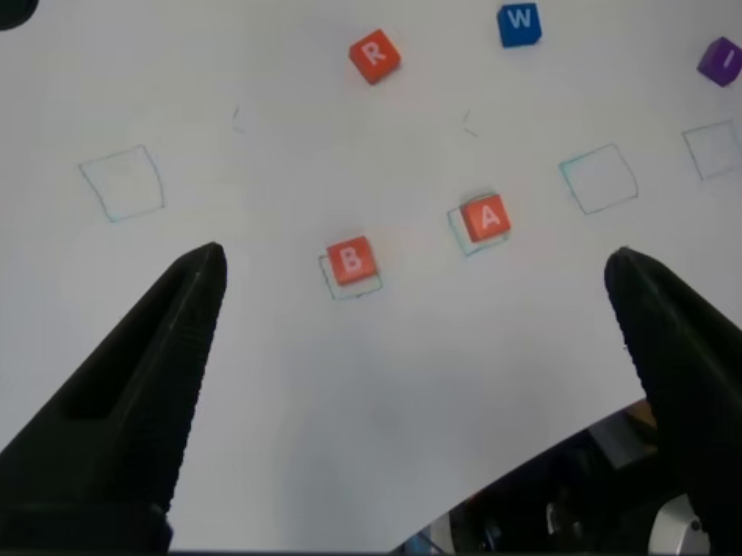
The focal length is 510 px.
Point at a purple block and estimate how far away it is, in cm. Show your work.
Position in the image: (723, 57)
Edge pixels: (710, 79), (735, 45)
Apparent size = sqrt((735 - 710)**2 + (79 - 45)**2) = 42 px
True size ~ 3.4 cm
Distance = focal length * true size / apparent size = 510 * 3.4 / 42 = 41.3 cm
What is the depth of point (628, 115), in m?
0.44
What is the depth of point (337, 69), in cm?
40.6
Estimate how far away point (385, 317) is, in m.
0.40
